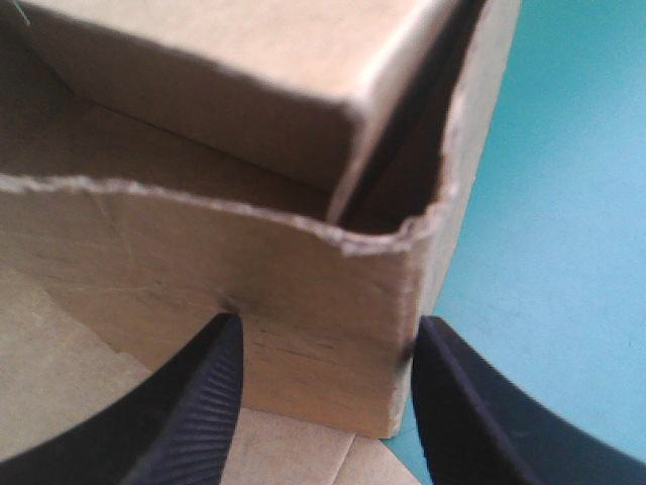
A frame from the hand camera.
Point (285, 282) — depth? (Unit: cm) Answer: 9.8 centimetres
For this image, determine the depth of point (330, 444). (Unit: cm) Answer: 22.4 centimetres
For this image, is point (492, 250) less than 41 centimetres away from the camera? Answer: yes
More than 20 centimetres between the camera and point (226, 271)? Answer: no
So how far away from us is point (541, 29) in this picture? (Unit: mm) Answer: 328 millimetres
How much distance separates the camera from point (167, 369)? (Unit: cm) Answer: 9.1 centimetres
